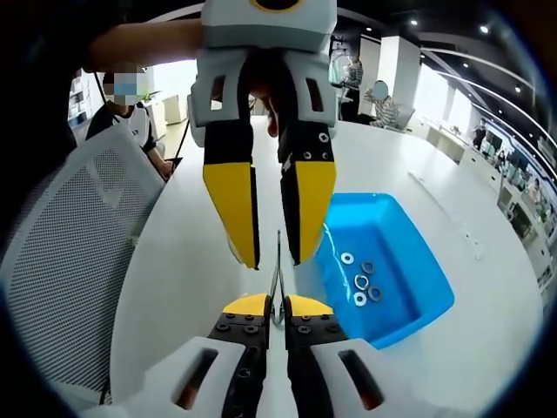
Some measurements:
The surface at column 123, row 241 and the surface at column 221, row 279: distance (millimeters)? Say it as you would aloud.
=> One hundred seventy-two millimetres.
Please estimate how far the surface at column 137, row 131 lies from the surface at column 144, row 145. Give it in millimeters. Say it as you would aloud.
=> One hundred millimetres.
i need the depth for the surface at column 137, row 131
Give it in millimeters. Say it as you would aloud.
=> Five hundred eighty-five millimetres.
